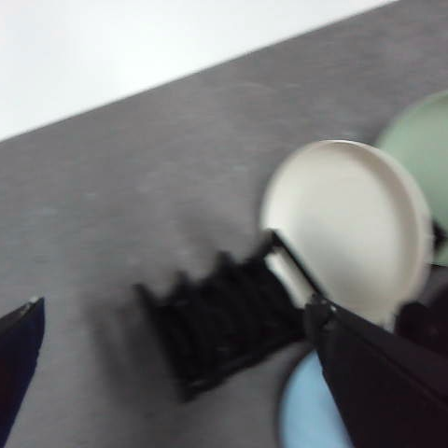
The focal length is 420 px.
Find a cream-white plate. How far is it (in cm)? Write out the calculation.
Position in the image: (352, 228)
Endpoints: (292, 155), (418, 288)
Size in the image = sqrt((418 - 292)^2 + (288 - 155)^2) = 183 px
True size: about 19.3 cm
Distance from the camera = focal length * true size / size in the image = 420 * 19.3 / 183 = 44.3 cm
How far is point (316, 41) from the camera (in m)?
0.830
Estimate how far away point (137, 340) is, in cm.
52.0
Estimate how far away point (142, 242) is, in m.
0.603
